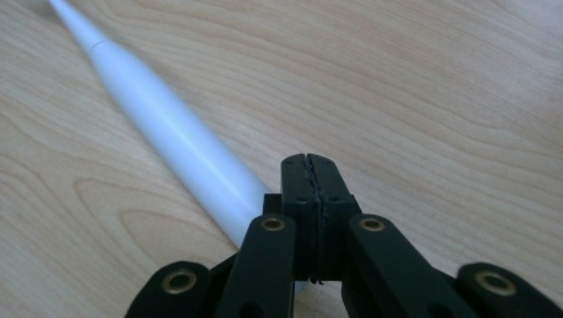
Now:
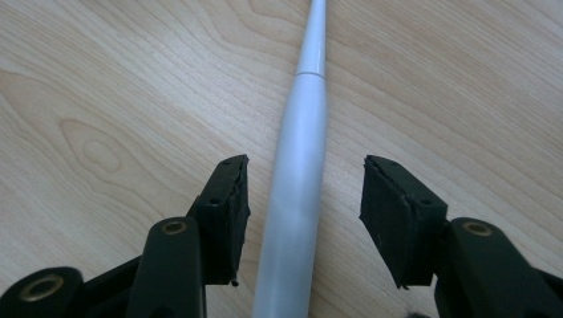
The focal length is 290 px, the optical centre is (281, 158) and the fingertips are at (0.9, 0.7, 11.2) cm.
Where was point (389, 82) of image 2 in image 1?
[274, 34]
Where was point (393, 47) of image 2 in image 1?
[276, 7]
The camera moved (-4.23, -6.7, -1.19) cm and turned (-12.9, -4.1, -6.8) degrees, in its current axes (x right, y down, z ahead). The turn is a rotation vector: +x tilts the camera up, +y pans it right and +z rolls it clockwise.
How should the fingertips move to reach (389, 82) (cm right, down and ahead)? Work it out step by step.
Same point in image 1: (274, 34)
Lens distortion: small
Corrected for the turn = (274, 34) rotated by (12.9, 4.1, 6.8) degrees = (316, -52)
Disparity in y = -52 - 82 = -134 px
Pixels from centre = -52 - 158 = -210 px
Depth = (focal length · move down - pixels from centre · move ahead) / disparity = (290 · (-6.7) - (-210) · (-1.19)) / (-134) = (-1943 - 249.9) / (-134) = -2192.9 / (-134) = 16.4 cm
Right of the camera = (x - centre x) · depth / focal length = (389 - 281) · 16.4 / 290 = 6.1 cm
Down from the camera = (y - centre y) · depth / focal length = (82 - 158) · 16.4 / 290 = -4.3 cm
Offset = (right, down, depth) - fingertips = (6.1, -4.3, 16.4) - (0.9, 0.7, 11.2) = (5.2, -5.0, 5.2) cm
If I closed now, would that point be between the fingertips? no
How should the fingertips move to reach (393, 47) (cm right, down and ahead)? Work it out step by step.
Same point in image 1: (276, 7)
Lens distortion: small
Corrected for the turn = (276, 7) rotated by (12.9, 4.1, 6.8) degrees = (323, -88)
Disparity in y = -88 - 47 = -135 px
Pixels from centre = -88 - 158 = -246 px
Depth = (focal length · move down - pixels from centre · move ahead) / disparity = (290 · (-6.7) - (-246) · (-1.19)) / (-135) = (-1943 - 292.74) / (-135) = -2235.74 / (-135) = 16.6 cm
Right of the camera ≈ 6.5 cm
Down from the camera ≈ -6.4 cm
Offset = (right, down, depth) - fingertips = (6.5, -6.4, 16.6) - (0.9, 0.7, 11.2) = (5.6, -7.1, 5.4) cm
If I closed now, would that point be between the fingertips? no
